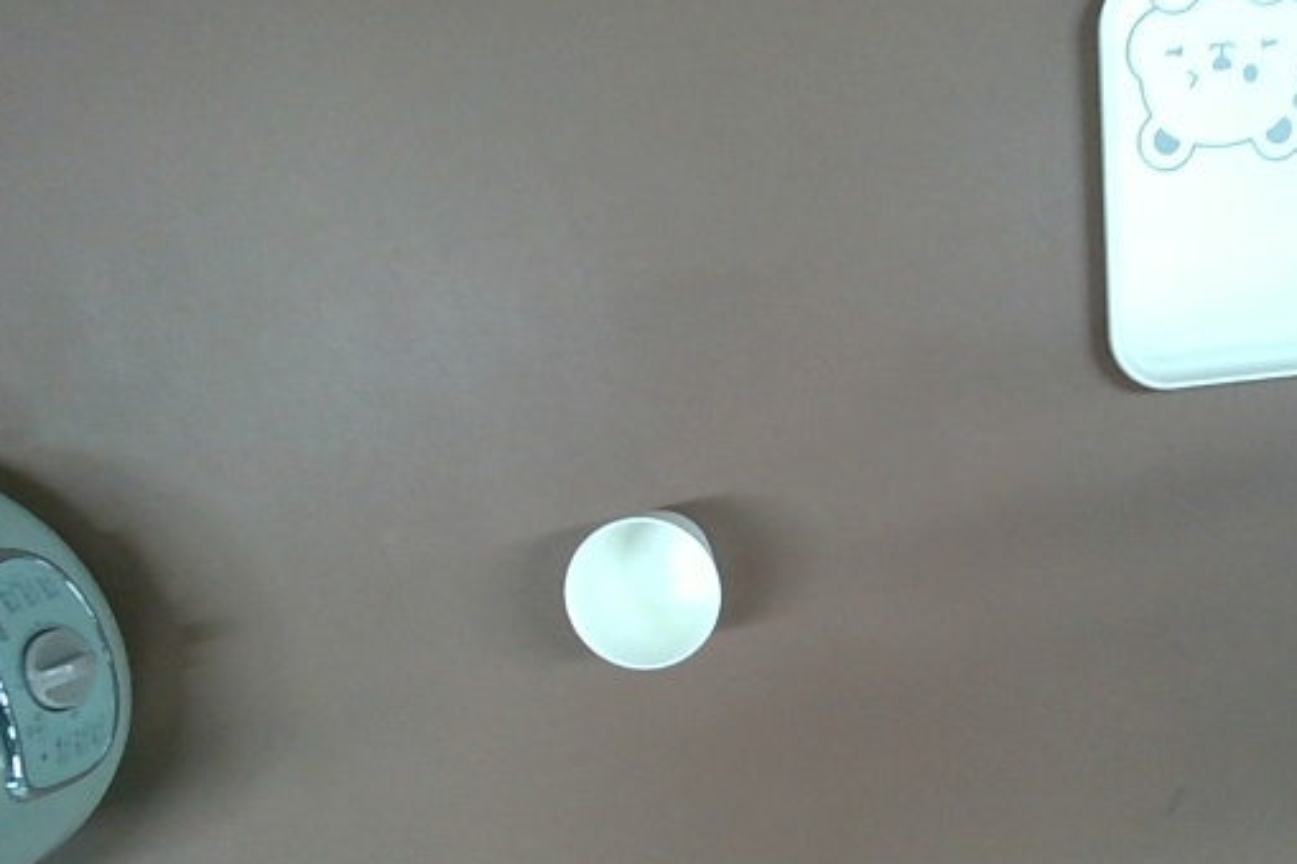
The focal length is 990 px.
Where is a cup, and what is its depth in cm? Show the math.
Position in the image: (643, 579)
Endpoints: (566, 612), (717, 574)
Size in the image = √((717 − 566)² + (612 − 574)²) = 156 px
Real size ≈ 7.7 cm
Depth = focal length × real size ÷ size in the image = 990 × 7.7 ÷ 156 = 48.9 cm
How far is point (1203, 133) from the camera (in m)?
0.53
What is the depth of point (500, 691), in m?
0.58
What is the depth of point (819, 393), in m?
0.55
